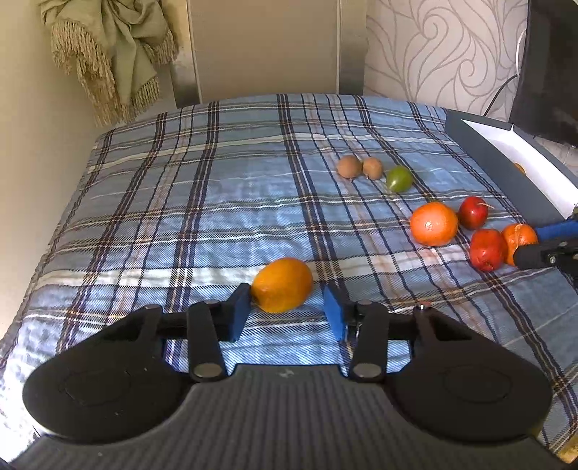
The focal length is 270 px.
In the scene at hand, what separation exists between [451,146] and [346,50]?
27.4 cm

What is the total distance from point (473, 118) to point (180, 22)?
56.9 centimetres

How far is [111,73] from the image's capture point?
302 millimetres

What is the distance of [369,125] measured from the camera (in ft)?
1.24

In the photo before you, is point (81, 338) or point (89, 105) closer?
point (81, 338)

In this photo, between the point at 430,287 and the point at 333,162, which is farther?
the point at 333,162

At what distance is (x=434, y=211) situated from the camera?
0.590 feet

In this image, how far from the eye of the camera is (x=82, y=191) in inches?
11.62

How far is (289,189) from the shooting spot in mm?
257

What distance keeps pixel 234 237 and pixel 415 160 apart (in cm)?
23.9

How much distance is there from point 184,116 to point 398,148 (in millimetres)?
315

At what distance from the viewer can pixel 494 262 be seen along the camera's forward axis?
0.531 feet

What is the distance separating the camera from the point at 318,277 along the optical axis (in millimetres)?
180

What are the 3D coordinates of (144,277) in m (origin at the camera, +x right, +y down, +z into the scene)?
(-0.108, 0.037, 0.180)

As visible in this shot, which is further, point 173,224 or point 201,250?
point 173,224

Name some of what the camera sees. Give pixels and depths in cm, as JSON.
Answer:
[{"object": "plaid cloth", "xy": [202, 203], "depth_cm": 24.6}, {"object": "yellow-orange citrus fruit", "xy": [282, 284], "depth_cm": 14.7}]

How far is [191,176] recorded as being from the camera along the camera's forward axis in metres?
0.28

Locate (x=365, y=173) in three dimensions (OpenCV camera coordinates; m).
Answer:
(0.079, -0.056, 0.269)
